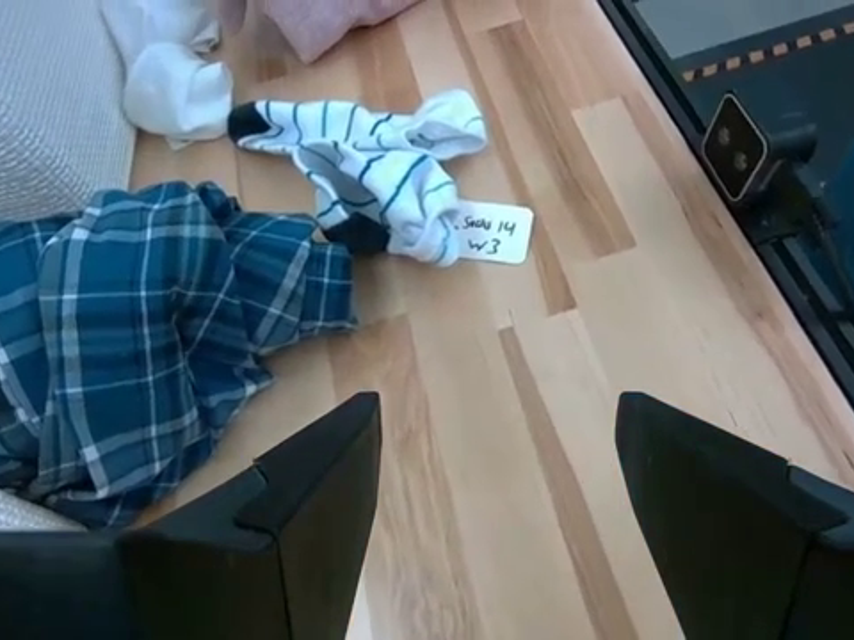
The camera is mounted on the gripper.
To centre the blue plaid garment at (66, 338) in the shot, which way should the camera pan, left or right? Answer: left
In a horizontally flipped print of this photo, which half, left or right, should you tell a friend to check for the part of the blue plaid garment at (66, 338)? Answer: right
